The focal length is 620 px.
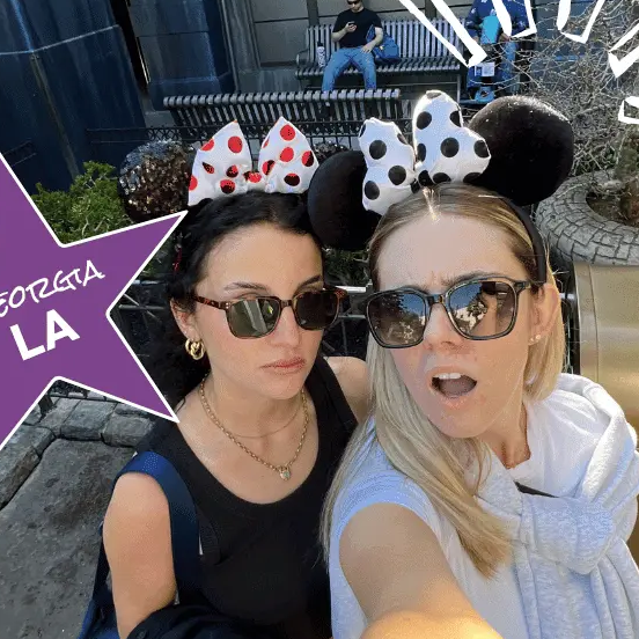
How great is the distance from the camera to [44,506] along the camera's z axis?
13.1 feet

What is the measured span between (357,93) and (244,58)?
4319mm

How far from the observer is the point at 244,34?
1117cm

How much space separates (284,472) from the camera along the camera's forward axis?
5.97 feet

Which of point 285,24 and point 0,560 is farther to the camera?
point 285,24

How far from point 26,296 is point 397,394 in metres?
1.23

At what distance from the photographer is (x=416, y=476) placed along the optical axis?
1396 mm

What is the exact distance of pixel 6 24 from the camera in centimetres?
695

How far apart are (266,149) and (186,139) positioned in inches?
274

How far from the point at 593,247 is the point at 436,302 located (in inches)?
134

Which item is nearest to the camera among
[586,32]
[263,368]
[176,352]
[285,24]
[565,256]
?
[263,368]

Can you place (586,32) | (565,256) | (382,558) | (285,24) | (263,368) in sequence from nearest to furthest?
1. (382,558)
2. (263,368)
3. (586,32)
4. (565,256)
5. (285,24)

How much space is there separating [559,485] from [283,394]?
30.3 inches

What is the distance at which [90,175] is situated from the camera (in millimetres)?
5676

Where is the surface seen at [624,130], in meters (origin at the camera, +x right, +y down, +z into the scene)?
(2.12, -1.31, 4.40)

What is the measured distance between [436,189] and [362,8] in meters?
9.44

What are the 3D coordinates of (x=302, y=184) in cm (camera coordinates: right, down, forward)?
(-5, -38, 179)

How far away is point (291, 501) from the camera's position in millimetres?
1778

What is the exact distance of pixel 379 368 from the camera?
1.55 metres

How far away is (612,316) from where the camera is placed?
2.00 meters

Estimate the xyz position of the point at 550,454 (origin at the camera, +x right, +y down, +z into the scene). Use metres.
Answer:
(0.61, 0.36, 1.63)

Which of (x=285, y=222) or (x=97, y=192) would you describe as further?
(x=97, y=192)
